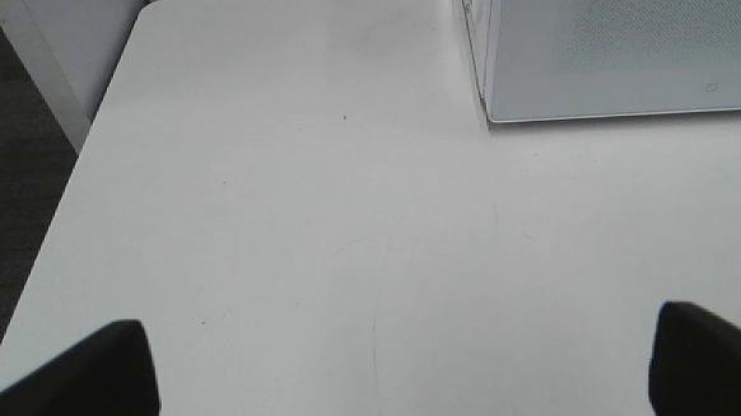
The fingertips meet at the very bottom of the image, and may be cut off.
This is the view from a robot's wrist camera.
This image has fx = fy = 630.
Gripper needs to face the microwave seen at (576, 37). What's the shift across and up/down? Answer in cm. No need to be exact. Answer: 13 centimeters to the right; 5 centimeters up.
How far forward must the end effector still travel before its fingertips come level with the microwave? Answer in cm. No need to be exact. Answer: 38 centimeters.
